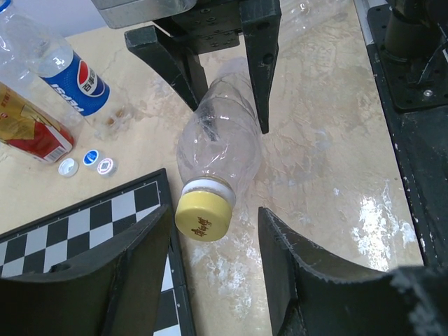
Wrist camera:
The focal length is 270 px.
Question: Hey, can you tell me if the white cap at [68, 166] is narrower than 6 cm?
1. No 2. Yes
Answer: 2. Yes

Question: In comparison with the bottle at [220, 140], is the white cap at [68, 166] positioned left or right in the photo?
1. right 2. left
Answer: 2. left

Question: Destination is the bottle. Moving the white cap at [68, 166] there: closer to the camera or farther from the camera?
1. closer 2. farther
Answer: 1. closer

